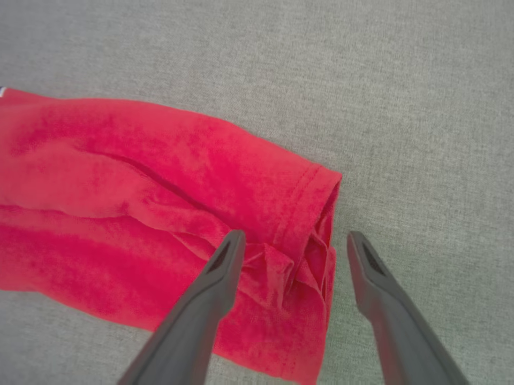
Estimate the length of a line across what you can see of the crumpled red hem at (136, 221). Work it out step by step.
Actual span ≈ 12.1 cm
Edge pixels: (106, 319), (172, 108)
Span in the image = √((172 - 106)² + (319 - 108)²) = 221 px
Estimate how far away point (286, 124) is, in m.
0.168
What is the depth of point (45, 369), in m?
0.142
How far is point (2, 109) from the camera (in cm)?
15.1
